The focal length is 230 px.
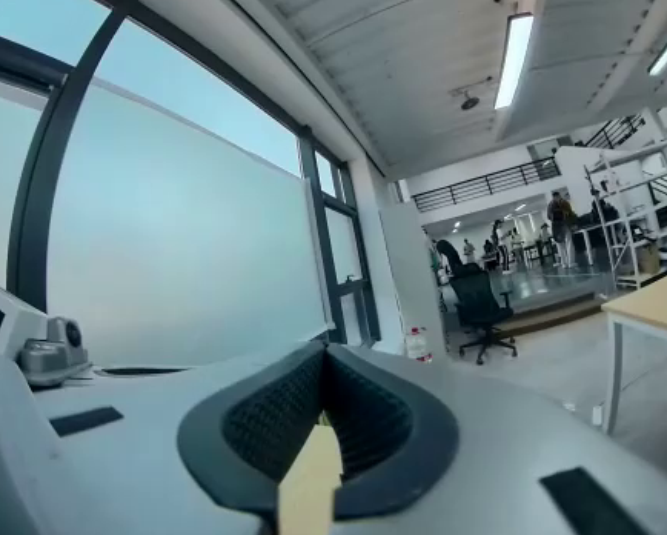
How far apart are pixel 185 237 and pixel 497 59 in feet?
9.564

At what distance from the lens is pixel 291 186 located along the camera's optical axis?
166.7 cm

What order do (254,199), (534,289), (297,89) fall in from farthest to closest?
(534,289) → (297,89) → (254,199)

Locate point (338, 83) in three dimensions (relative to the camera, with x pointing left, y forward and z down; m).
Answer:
(-0.054, 1.714, -1.662)

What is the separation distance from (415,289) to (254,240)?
5.742 ft

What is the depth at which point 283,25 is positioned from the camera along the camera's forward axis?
0.982 meters

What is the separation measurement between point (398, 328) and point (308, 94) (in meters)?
2.363

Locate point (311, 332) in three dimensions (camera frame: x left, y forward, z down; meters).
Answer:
(0.150, 1.573, 0.446)

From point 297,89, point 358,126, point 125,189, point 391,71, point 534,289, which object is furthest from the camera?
point 534,289

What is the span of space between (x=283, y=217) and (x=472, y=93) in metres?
2.504

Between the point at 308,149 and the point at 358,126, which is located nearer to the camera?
the point at 308,149

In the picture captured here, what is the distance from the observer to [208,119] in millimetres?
1060

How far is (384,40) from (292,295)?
2055mm

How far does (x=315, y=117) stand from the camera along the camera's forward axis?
71.07 inches

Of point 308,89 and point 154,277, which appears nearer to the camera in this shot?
point 154,277

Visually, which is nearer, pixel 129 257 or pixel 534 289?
pixel 129 257

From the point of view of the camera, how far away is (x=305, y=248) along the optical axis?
1.702 m

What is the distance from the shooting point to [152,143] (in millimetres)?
756

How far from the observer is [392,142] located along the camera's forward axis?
2855 millimetres

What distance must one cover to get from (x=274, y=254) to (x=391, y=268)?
1.477m

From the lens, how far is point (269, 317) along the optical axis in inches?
49.89

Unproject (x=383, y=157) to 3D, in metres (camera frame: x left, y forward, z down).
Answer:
(-0.780, 3.262, -1.674)

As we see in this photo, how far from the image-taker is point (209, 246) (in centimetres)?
99.5
